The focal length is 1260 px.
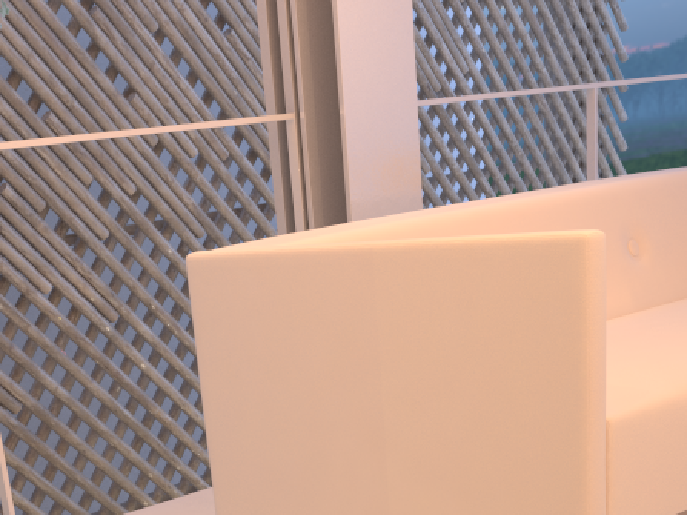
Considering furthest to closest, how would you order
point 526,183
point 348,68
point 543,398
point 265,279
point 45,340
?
point 526,183, point 45,340, point 348,68, point 265,279, point 543,398

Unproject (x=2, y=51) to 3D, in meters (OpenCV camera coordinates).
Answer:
(-0.85, -0.48, 3.40)

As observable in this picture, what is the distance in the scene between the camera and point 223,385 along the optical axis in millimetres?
1365

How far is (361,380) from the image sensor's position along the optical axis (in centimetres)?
122

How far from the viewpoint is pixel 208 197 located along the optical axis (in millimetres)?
3952

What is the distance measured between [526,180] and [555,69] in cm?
40

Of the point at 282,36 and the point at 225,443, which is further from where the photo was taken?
the point at 282,36

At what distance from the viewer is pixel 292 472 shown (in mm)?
1303

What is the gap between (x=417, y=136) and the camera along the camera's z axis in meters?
2.02

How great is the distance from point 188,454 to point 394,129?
3.69 metres

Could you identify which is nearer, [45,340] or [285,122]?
[285,122]

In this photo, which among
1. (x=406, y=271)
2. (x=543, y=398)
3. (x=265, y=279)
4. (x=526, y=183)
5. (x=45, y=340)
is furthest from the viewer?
(x=526, y=183)

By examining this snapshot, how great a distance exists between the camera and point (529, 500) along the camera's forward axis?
3.59 ft

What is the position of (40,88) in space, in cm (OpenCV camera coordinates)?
(-77, -41, 347)

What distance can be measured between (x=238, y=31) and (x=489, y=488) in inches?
121

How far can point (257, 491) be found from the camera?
4.42 ft

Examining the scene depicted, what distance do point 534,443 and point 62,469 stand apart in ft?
8.40

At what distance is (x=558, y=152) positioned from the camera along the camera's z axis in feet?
19.0

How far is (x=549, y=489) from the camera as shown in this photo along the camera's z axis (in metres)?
1.08

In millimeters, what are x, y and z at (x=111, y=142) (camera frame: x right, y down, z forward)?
(-627, -292, 3652)

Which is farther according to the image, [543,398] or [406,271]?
[406,271]

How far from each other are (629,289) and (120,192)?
7.26ft

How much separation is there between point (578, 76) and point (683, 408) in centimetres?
453
